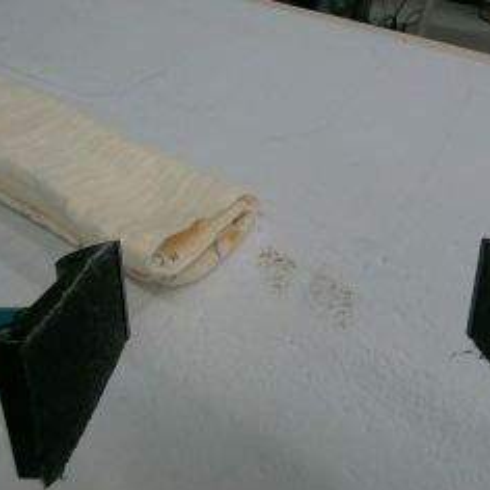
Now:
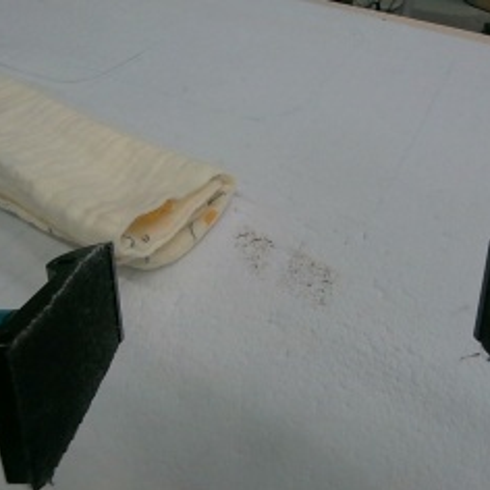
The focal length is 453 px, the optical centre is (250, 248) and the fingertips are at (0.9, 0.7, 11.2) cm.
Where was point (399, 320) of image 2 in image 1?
[418, 345]
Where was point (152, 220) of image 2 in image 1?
[181, 240]
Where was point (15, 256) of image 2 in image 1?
[45, 268]
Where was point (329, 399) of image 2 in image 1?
[349, 421]
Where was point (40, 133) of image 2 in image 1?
[73, 149]
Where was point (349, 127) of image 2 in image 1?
[370, 150]
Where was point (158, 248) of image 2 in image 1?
[185, 266]
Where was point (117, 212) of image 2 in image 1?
[148, 231]
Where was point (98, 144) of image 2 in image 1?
[128, 161]
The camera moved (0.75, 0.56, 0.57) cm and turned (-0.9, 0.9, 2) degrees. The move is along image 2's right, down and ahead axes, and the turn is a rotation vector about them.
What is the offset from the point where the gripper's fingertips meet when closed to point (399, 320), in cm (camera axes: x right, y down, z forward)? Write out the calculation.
In image 1: (418, 345)
Lens distortion: small
Corrected for the turn = (418, 345) rotated by (0.9, -0.9, -2) degrees = (413, 331)
Disparity in x = 413 - 399 = 14 px
Pixels from centre = 413 - 250 = 163 px
Depth = (focal length * move right - pixels from centre * move ahead) / disparity = (453 * 0.75 - 163 * 0.57) / 14 = (339.75 - 92.91) / 14 = 246.84 / 14 = 17.6 cm
Right of the camera = (x - centre x) * depth / focal length = (399 - 250) * 17.6 / 453 = 5.8 cm
Down from the camera = (y - centre y) * depth / focal length = (320 - 248) * 17.6 / 453 = 2.8 cm
From the fingertips = (right, down, depth) - fingertips = (5.8, 2.8, 17.6) - (0.9, 0.7, 11.2) = (4.9, 2.1, 6.4) cm
Between the fingers? no
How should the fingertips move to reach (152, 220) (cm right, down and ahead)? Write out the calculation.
In image 1: (181, 240)
Lens distortion: small
Corrected for the turn = (181, 240) rotated by (0.9, -0.9, -2) degrees = (173, 235)
Disparity in x = 173 - 152 = 21 px
Pixels from centre = 173 - 250 = -77 px
Depth = (focal length * move right - pixels from centre * move ahead) / disparity = (453 * 0.75 - (-77) * 0.57) / 21 = (339.75 - (-43.89)) / 21 = 383.64 / 21 = 18.3 cm
Right of the camera = (x - centre x) * depth / focal length = (152 - 250) * 18.3 / 453 = -4.0 cm
Down from the camera = (y - centre y) * depth / focal length = (220 - 248) * 18.3 / 453 = -1.1 cm
From the fingertips = (right, down, depth) - fingertips = (-4.0, -1.1, 18.3) - (0.9, 0.7, 11.2) = (-4.9, -1.8, 7.1) cm
Between the fingers? no
